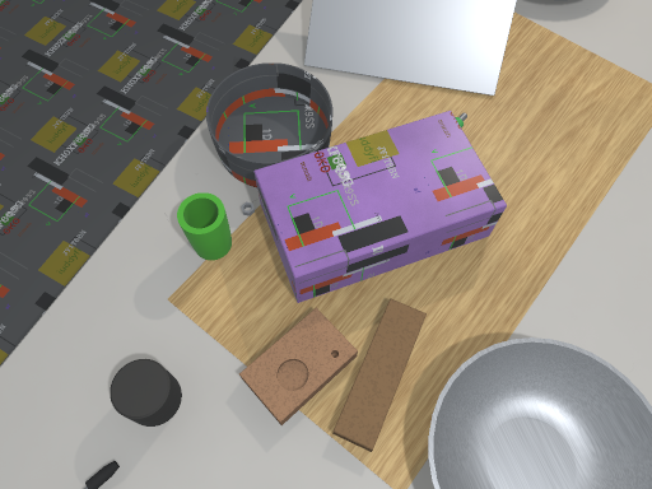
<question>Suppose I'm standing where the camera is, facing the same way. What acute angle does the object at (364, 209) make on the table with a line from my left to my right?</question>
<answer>around 21°</answer>
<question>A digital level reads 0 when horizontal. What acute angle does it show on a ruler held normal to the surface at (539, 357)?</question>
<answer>around 30°</answer>
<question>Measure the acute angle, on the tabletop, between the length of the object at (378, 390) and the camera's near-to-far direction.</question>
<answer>around 24°</answer>
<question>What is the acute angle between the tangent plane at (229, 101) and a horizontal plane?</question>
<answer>around 86°</answer>
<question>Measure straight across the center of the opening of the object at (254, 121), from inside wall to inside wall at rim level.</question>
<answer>around 4 in</answer>
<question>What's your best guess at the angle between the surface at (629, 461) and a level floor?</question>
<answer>around 49°</answer>
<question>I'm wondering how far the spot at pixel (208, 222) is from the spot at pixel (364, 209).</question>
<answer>around 5 in</answer>
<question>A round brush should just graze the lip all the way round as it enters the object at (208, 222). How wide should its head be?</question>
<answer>around 1 in</answer>
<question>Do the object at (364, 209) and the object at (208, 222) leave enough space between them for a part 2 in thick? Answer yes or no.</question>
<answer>no</answer>
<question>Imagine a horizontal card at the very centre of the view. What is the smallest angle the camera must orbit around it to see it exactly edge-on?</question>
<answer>around 64°</answer>
